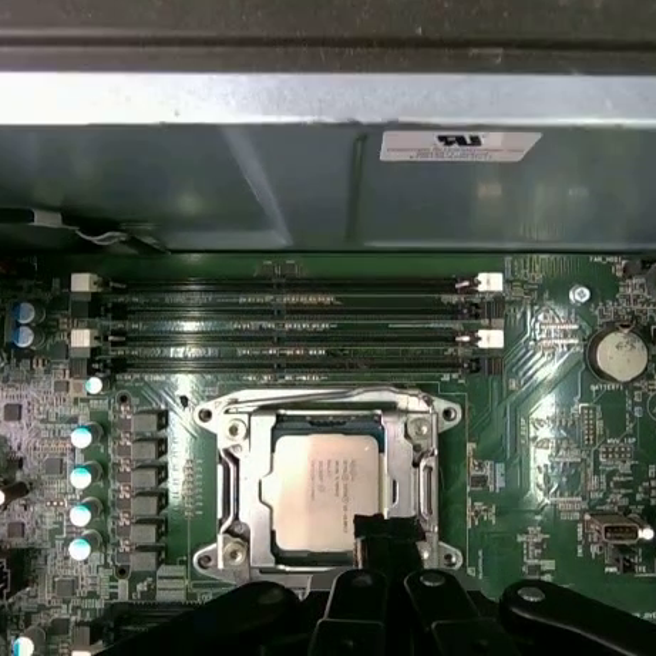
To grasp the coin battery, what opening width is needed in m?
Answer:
0.024 meters
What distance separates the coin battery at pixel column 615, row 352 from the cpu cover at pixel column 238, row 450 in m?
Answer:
0.149 meters
